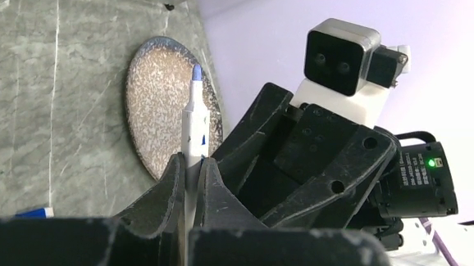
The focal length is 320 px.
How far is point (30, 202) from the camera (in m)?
0.313
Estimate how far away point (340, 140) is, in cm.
19.6
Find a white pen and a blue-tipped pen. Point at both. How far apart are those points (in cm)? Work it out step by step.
White pen: at (196, 113), depth ≈ 14.1 cm
Blue-tipped pen: at (198, 72), depth ≈ 14.2 cm
Difference across the image ≈ 1.8 cm
Depth difference = 14.2 − 14.1 = 0.1 cm
Total distance = √(difference across the image² + depth difference²) = √(1.8² + 0.1²) = 1.8 cm
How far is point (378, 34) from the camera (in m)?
0.204
